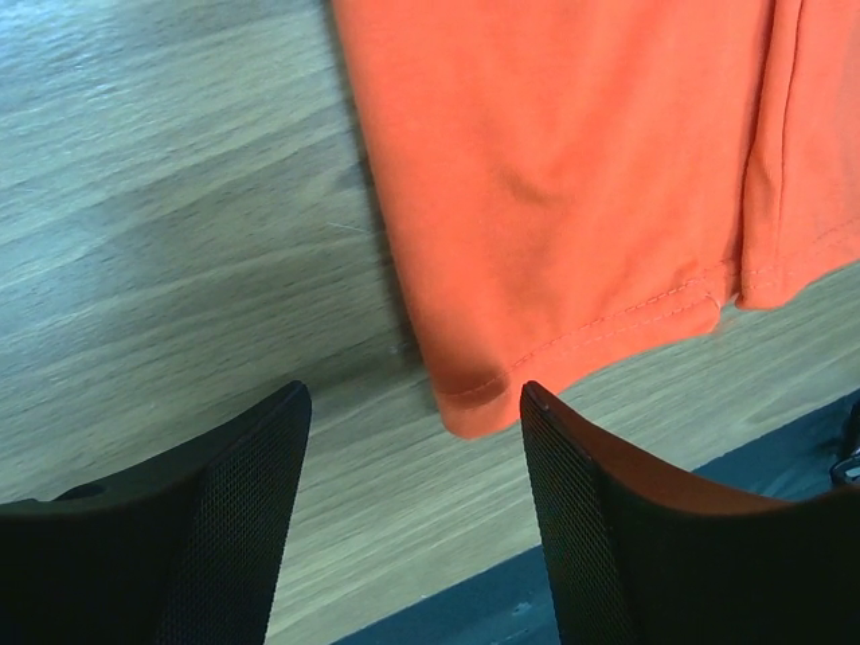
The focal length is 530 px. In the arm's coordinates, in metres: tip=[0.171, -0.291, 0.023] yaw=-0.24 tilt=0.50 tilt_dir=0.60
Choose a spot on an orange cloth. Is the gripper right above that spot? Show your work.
Orange cloth: pixel (601, 168)
Spot straight below the gripper: (399, 363)
Offset right in the picture ≈ 0.058 m
Offset up in the picture ≈ 0.054 m
Picture right, in the arm's axes = (cos(yaw), sin(yaw)) = (cos(-0.24), sin(-0.24)) = (0.971, -0.238)
Picture up, in the arm's axes = (-sin(yaw), cos(yaw)) = (0.238, 0.971)
Move = offset right × picture right + offset up × picture up = 0.058 × (0.971, -0.238) + 0.054 × (0.238, 0.971) = (0.069, 0.039) m
Goal = tip + move = (0.171, -0.291) + (0.069, 0.039) = (0.240, -0.252) m
Distance to move = √(0.069² + 0.039²) = 0.079 m
Lined up (within 0.02 m)? 0.079 ≥ 0.02, so no
